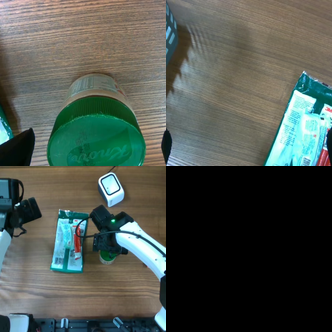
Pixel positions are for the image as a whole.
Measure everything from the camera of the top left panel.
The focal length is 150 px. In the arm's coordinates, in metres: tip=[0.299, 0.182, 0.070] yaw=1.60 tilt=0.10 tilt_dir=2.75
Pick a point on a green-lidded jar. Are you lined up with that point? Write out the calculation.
Green-lidded jar: pixel (96, 133)
Spot straight below the gripper: (97, 137)
Offset right in the picture ≈ -0.002 m
Offset up in the picture ≈ 0.004 m
Picture right, in the arm's axes = (cos(yaw), sin(yaw)) = (cos(1.60), sin(1.60)) = (-0.029, 1.000)
Picture up, in the arm's axes = (-sin(yaw), cos(yaw)) = (-1.000, -0.029)
Move = offset right × picture right + offset up × picture up = -0.002 × (-0.029, 1.000) + 0.004 × (-1.000, -0.029) = (-0.004, -0.002) m
Target = tip + move = (0.299, 0.182) + (-0.004, -0.002) = (0.295, 0.180) m
Distance to move = √((-0.004)² + (-0.002)²) = 0.004 m
Lined up (within 0.02 m)? 0.004 < 0.02, so yes
